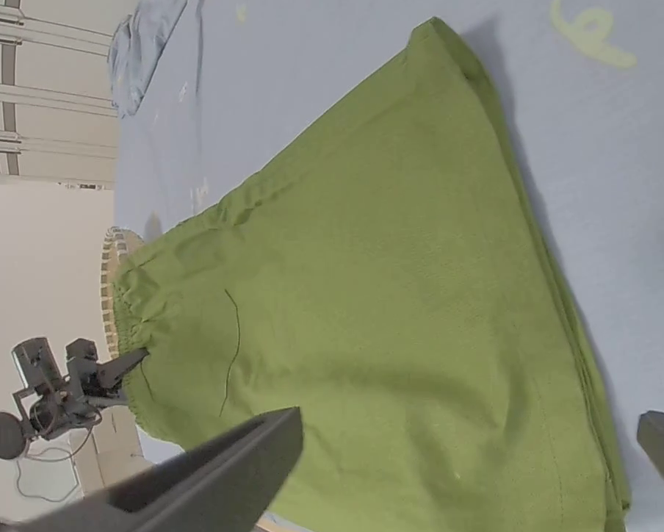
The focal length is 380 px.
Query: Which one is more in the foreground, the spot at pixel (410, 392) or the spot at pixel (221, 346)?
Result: the spot at pixel (410, 392)
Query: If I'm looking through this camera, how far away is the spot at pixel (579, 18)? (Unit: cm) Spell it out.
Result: twelve centimetres
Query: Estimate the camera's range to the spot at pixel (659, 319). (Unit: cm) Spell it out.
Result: eleven centimetres
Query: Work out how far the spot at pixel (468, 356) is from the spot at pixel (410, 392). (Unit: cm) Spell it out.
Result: four centimetres
